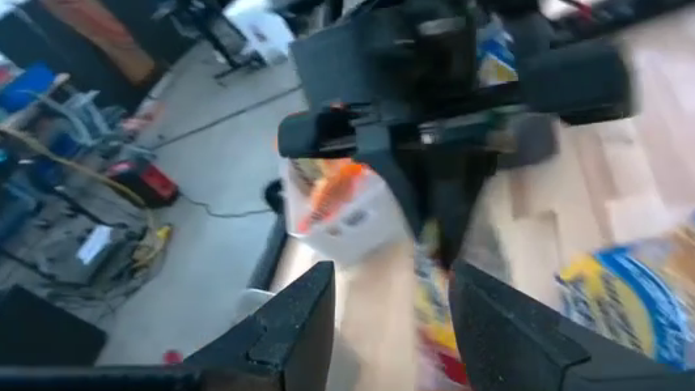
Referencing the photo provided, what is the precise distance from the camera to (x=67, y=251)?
327.7cm

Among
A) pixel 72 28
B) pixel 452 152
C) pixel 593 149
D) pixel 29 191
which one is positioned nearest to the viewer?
pixel 452 152

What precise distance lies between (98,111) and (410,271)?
4037 millimetres

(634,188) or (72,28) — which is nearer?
(634,188)

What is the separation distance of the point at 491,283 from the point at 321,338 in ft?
0.123

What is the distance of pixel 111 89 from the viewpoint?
468.1 cm

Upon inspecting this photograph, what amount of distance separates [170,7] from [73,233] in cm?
225.7

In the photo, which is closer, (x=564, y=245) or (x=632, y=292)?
(x=632, y=292)

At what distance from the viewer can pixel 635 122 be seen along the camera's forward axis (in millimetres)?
433

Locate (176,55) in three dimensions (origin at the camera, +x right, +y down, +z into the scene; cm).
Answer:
(-202.7, -165.6, 506.8)

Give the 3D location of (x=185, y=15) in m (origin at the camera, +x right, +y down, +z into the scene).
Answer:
(-1.565, -1.742, 4.134)

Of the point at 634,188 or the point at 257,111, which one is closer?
the point at 634,188

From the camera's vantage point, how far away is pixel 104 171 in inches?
129.56

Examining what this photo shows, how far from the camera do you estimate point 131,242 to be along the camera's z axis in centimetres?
304.6

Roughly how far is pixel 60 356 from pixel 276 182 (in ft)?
6.989

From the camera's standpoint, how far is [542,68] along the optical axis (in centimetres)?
17.5

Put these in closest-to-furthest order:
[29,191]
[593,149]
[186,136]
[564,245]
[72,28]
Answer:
[564,245] < [593,149] < [29,191] < [186,136] < [72,28]

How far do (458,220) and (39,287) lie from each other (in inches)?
139.26

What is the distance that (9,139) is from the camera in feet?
8.658

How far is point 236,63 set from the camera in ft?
14.550

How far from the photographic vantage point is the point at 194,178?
10.806ft

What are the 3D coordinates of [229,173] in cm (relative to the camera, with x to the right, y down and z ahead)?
(-83.6, -15.7, 303.7)

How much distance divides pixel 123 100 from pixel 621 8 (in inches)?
200.94
